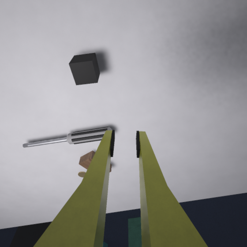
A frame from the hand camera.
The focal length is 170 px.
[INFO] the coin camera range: 359mm
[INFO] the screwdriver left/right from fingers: left: 82mm
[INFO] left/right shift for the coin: left: 95mm
